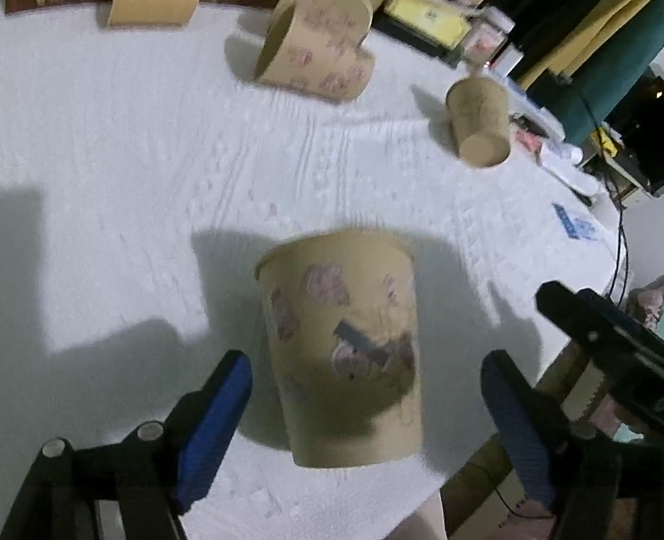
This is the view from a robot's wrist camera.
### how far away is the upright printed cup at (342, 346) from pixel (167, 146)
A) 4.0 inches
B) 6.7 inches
B

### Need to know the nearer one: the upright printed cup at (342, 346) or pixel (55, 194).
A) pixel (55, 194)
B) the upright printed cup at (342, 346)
B

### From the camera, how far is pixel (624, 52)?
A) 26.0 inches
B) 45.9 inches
A

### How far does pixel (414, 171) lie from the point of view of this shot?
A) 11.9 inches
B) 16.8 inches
A

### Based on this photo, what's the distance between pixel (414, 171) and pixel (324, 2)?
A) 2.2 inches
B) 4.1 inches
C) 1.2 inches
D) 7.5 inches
D

